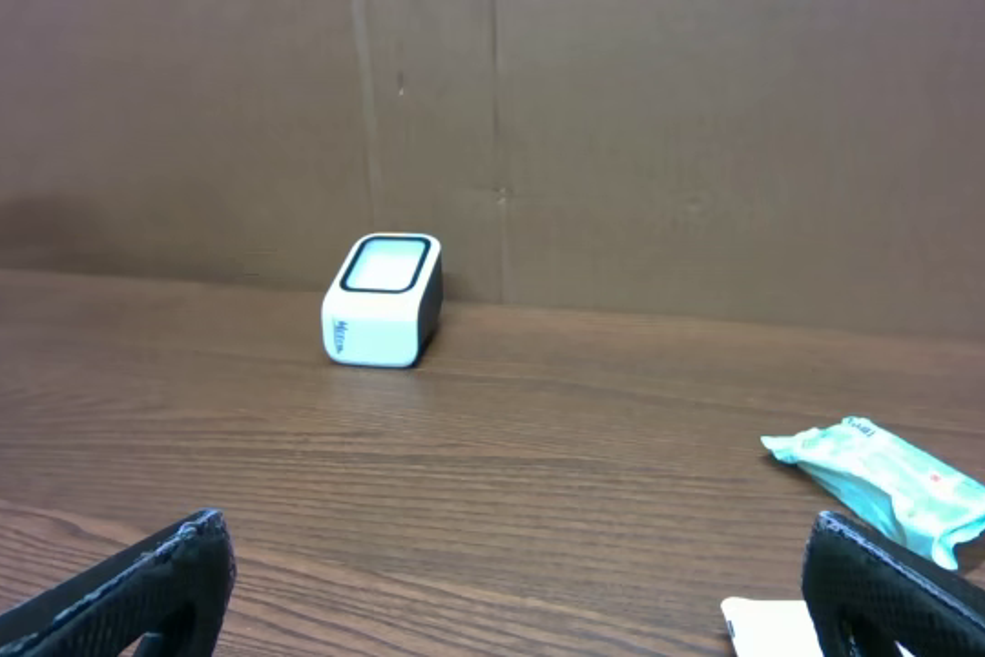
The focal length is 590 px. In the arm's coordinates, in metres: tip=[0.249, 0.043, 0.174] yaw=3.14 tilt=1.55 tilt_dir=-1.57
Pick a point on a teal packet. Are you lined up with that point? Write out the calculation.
Teal packet: at (894, 488)
Where the gripper would land if it went straight down: below the picture
Offset right in the picture ≈ 0.217 m
Offset up in the picture ≈ 0.196 m
Picture right, in the arm's axes = (cos(yaw), sin(yaw)) = (cos(3.14), sin(3.14)) = (-1.000, 0.002)
Picture up, in the arm's axes = (-sin(yaw), cos(yaw)) = (-0.002, -1.000)
Move = offset right × picture right + offset up × picture up = 0.217 × (-1.000, 0.002) + 0.196 × (-0.002, -1.000) = (-0.217, -0.196) m
Goal = tip + move = (0.249, 0.043) + (-0.217, -0.196) = (0.032, -0.153) m
Length of the move = √((-0.217)² + (-0.196)²) = 0.292 m
Lined up (within 0.02 m)? 0.292 ≥ 0.02, so no
